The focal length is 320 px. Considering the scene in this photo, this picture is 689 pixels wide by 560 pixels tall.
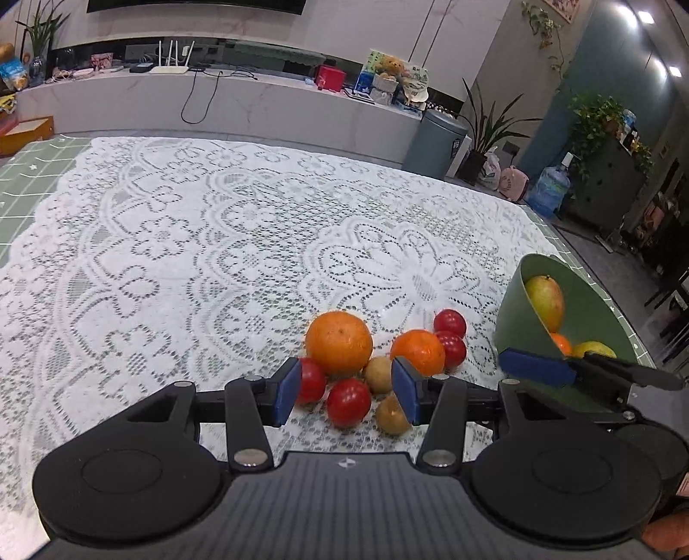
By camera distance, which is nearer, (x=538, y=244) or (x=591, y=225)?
(x=538, y=244)

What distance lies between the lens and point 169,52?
1.170 meters

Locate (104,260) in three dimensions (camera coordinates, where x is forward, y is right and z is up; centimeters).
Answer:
(23.2, -21.9, 2.5)

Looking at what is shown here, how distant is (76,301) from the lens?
0.194 metres

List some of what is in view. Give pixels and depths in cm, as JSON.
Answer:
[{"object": "red fruit", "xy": [347, 401], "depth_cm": 19.5}]

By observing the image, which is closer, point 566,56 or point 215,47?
point 215,47

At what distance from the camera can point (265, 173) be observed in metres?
0.417

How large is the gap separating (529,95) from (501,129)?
0.464m

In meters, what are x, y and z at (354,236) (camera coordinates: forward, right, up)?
(0.371, 0.010, 0.059)

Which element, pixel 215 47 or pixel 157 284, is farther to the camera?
pixel 215 47

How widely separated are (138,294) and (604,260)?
127.13 inches

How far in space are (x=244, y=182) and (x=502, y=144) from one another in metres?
2.439

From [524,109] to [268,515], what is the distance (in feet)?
8.800

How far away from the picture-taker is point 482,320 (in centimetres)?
33.6

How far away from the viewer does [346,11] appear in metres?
1.282

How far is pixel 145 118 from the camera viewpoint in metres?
1.242

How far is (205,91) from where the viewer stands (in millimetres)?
1254

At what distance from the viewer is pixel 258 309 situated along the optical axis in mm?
256
